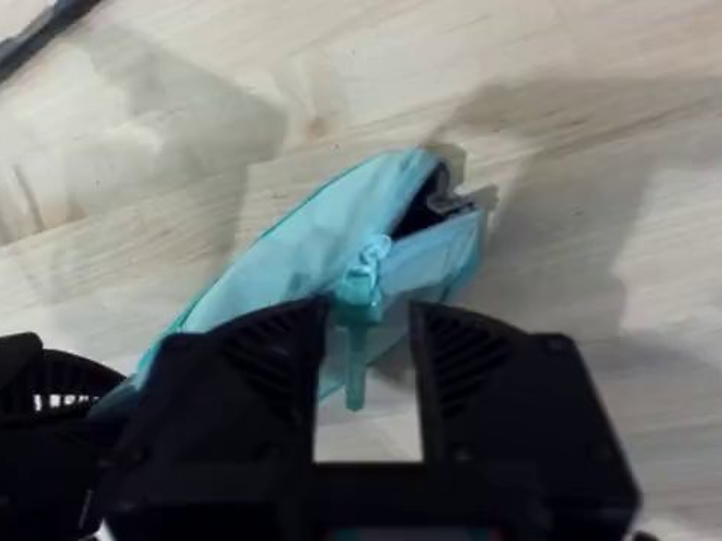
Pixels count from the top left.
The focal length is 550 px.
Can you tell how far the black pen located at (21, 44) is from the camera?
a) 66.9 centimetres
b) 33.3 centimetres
b
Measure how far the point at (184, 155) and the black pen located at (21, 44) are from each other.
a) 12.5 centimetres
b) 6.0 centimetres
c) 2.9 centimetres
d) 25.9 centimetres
a
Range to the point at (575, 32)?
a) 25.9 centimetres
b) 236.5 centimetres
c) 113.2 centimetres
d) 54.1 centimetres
a
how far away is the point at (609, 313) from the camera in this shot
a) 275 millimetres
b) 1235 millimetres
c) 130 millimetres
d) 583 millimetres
a
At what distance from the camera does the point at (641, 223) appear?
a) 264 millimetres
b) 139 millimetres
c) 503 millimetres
a
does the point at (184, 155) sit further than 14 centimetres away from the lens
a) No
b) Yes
b
